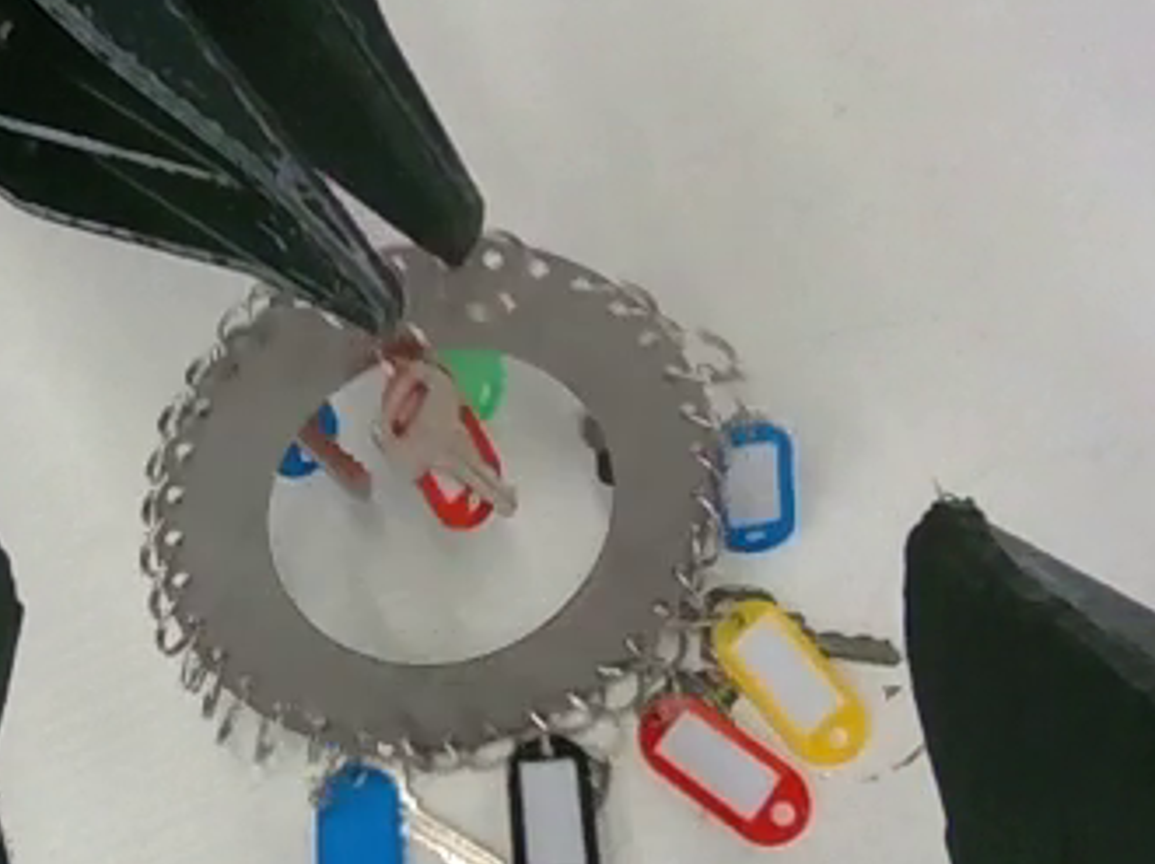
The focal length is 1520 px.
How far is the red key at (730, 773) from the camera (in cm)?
37.8
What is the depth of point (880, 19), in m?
0.495
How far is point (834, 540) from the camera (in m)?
0.418
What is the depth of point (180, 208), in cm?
24.9
